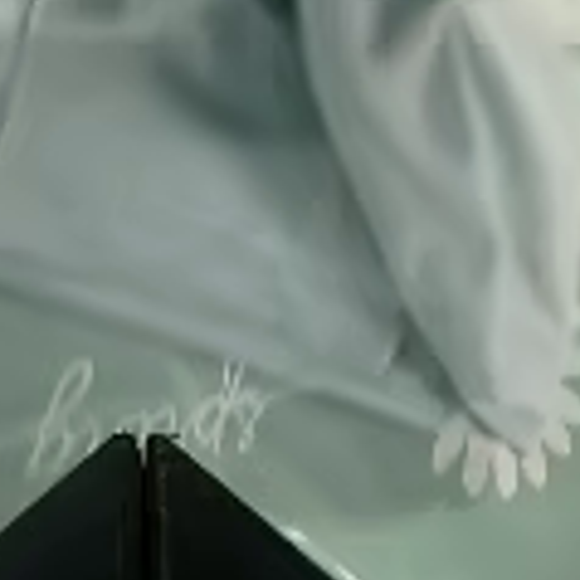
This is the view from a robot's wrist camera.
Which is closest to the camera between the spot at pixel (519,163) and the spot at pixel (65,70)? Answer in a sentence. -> Measured from the camera, the closer of the spot at pixel (519,163) and the spot at pixel (65,70) is the spot at pixel (65,70).
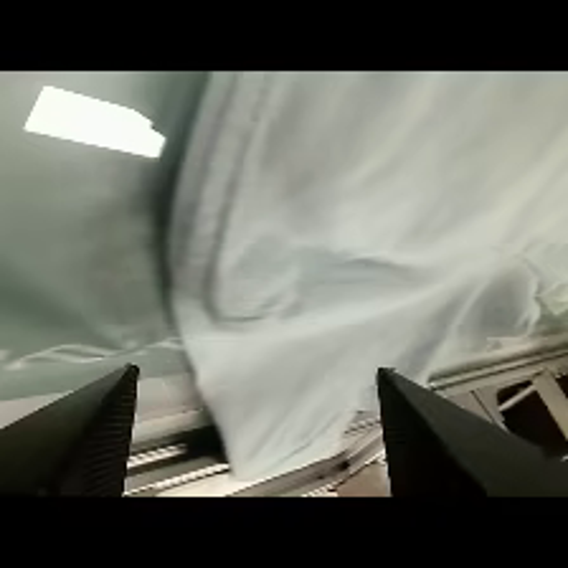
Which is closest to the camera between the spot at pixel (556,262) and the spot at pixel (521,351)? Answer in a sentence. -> Measured from the camera, the closer of the spot at pixel (556,262) and the spot at pixel (521,351) is the spot at pixel (556,262).
